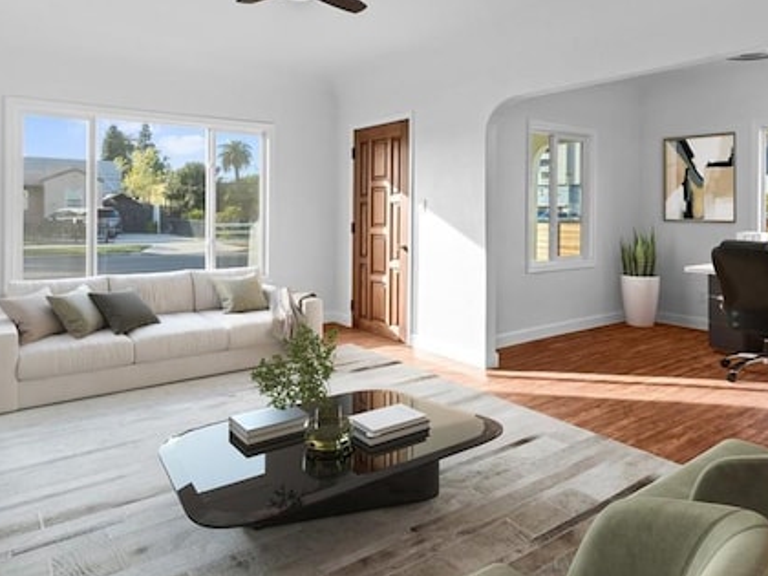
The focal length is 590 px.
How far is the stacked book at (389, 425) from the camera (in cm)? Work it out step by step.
Opposite edges: (352, 434), (425, 413)
Actual span ≈ 32.4 cm
Span in the image = √((425 - 352)² + (434 - 413)²) = 76 px
Depth = focal length × actual span / span in the image = 590 × 32.4 / 76 = 251.5 cm
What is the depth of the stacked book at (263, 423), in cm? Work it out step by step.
Opposite edges: (231, 433), (307, 414)
Actual span ≈ 33.2 cm
Span in the image = √((307 - 231)² + (433 - 414)²) = 78 px
Depth = focal length × actual span / span in the image = 590 × 33.2 / 78 = 251.1 cm
